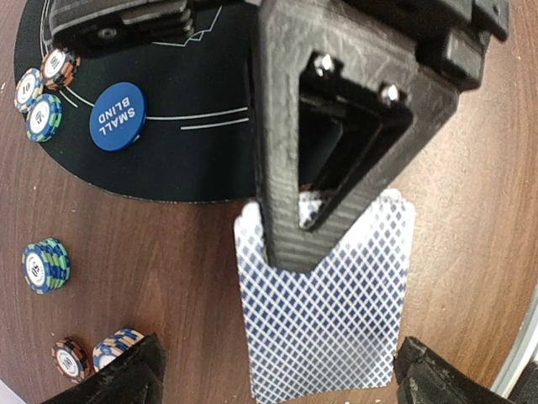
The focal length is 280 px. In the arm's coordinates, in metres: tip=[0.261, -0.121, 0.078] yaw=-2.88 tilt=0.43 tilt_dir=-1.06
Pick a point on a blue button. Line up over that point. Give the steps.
Blue button: at (118, 114)
Spot straight below the gripper: (281, 348)
Error right in the picture ≈ -0.115 m
Error up in the picture ≈ 0.116 m
Picture right, in the arm's axes = (cos(yaw), sin(yaw)) = (cos(-2.88), sin(-2.88)) = (-0.966, -0.259)
Picture up, in the arm's axes = (-sin(yaw), cos(yaw)) = (0.259, -0.966)
Move = error right × picture right + error up × picture up = -0.115 × (-0.966, -0.259) + 0.116 × (0.259, -0.966) = (0.141, -0.082) m
Goal = tip + move = (0.261, -0.121) + (0.141, -0.082) = (0.402, -0.203) m
Distance to move = √(0.141² + (-0.082)²) = 0.163 m
Lined up already (within 0.02 m)? 0.163 ≥ 0.02, so no
